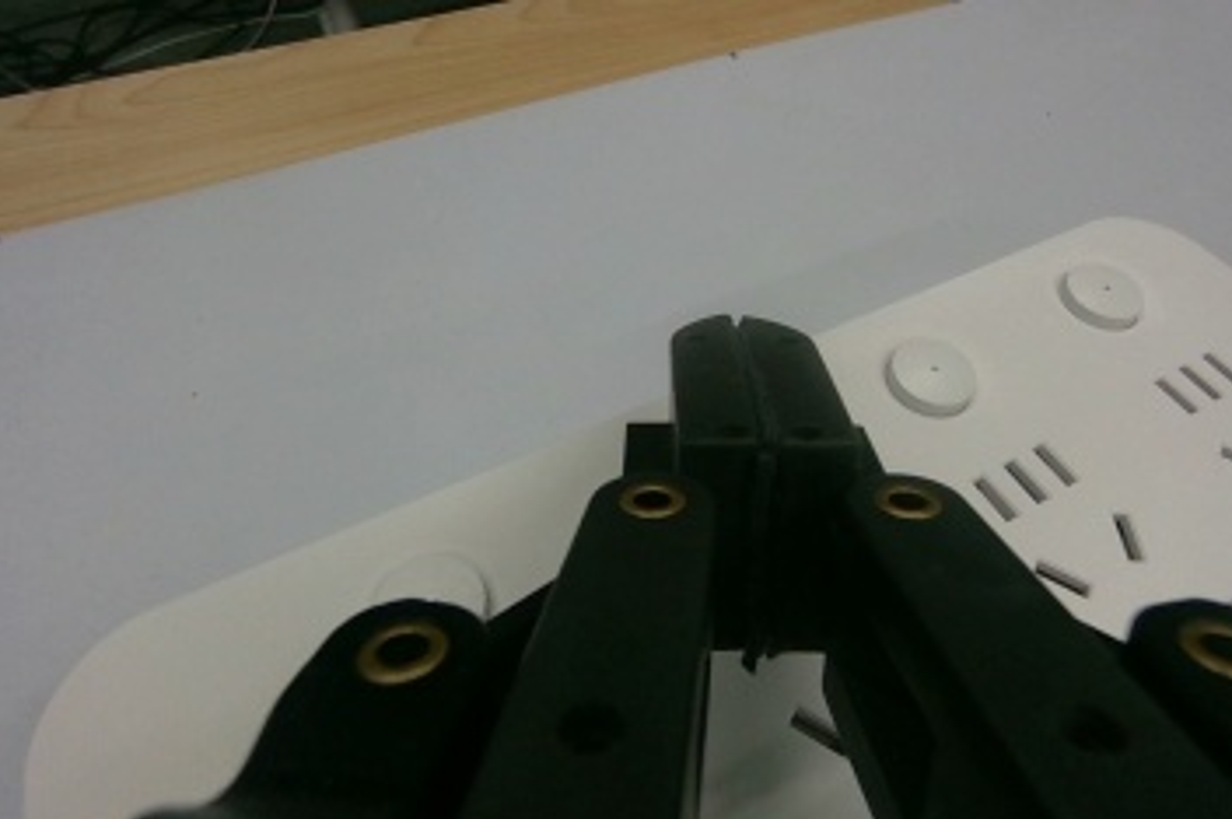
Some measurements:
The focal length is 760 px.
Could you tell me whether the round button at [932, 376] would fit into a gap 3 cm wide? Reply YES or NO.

YES

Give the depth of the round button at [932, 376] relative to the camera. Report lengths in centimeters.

12.6 cm

